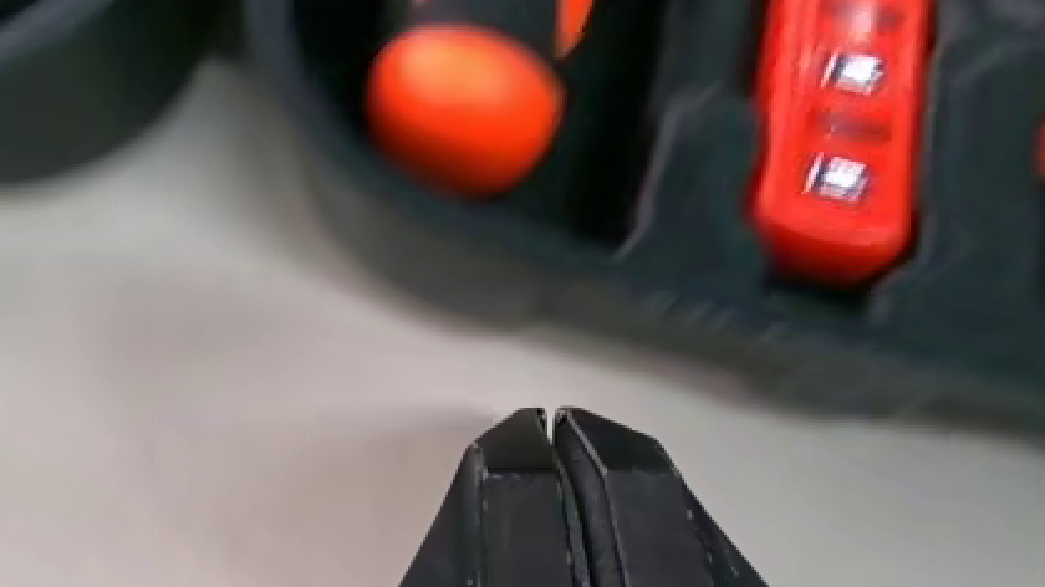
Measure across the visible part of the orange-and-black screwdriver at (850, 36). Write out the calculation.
Actual size: about 1.9 cm
Endpoints: (768, 29), (929, 43)
Apparent size = sqrt((929 - 768)^2 + (43 - 29)^2) = 162 px
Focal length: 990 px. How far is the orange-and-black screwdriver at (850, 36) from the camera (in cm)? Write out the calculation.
Depth = focal length * actual size / apparent size = 990 * 1.9 / 162 = 11.6 cm
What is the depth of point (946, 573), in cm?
11.6
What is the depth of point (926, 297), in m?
0.103
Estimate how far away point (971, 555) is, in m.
0.117
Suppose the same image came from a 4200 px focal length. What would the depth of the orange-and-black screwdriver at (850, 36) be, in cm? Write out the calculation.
Depth = focal length * actual size / apparent size = 4200 * 1.9 / 162 = 49.3 cm
